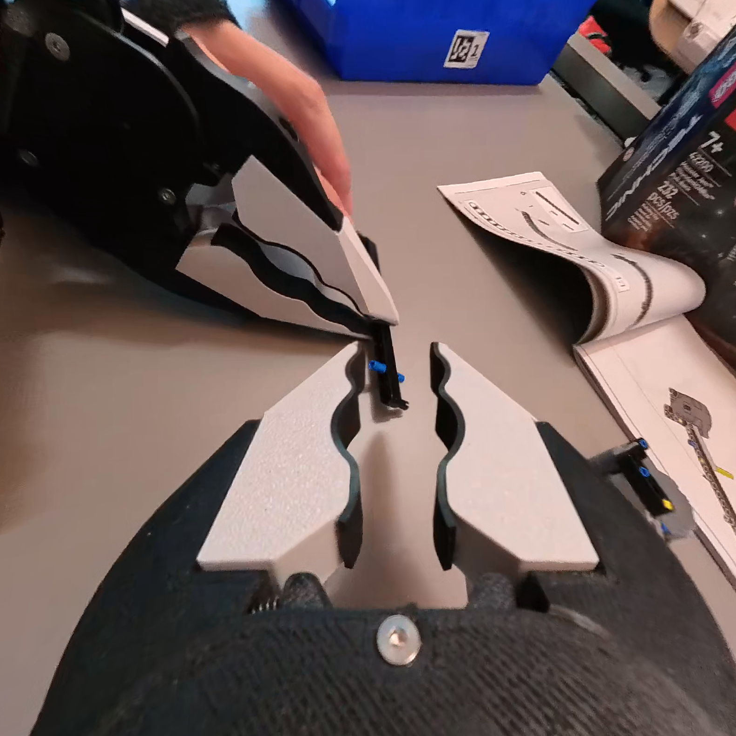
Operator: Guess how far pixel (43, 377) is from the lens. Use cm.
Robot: That's 17.3 cm.
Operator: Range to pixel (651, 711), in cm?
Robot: Pixel (651, 711) sits about 4.0 cm away.
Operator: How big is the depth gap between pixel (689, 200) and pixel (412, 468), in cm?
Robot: Looks like 7.1 cm.
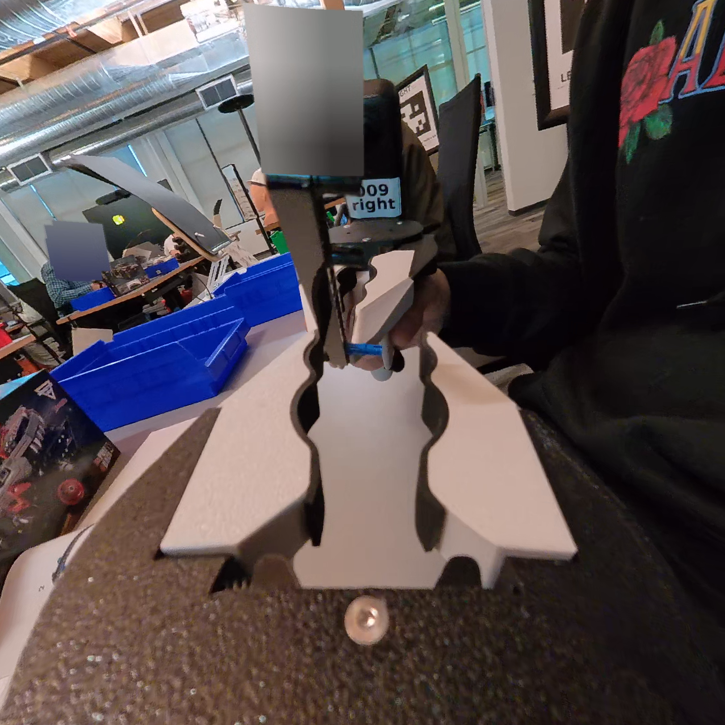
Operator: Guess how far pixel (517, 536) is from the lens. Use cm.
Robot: That's 6.3 cm.
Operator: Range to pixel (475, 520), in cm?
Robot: Pixel (475, 520) sits about 6.6 cm away.
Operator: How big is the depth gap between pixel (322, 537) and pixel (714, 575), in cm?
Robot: Looks like 9.4 cm.
